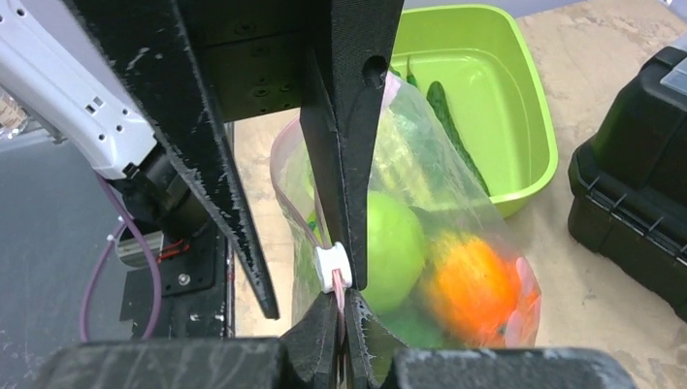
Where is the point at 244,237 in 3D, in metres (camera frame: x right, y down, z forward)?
(-0.030, 0.013, 0.126)

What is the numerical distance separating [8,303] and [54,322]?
9.0 cm

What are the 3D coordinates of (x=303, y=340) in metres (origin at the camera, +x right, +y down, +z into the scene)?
(-0.009, 0.031, 0.090)

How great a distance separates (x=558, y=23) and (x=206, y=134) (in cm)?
73.1

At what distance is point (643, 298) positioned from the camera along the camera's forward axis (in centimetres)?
40.6

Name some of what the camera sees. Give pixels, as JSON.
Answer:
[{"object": "clear floppy zip-top bag", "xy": [434, 178]}, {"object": "green toy apple", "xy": [395, 246]}]

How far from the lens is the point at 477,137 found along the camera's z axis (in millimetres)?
560

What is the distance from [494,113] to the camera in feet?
1.90

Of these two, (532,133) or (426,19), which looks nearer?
(532,133)

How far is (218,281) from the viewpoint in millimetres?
502

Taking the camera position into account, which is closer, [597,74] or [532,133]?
[532,133]

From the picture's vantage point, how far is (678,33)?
611mm

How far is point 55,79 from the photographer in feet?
1.22

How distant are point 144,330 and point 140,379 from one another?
0.52m

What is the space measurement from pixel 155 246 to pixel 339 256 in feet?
1.50

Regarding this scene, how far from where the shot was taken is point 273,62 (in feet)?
0.45

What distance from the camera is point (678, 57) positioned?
0.990ft
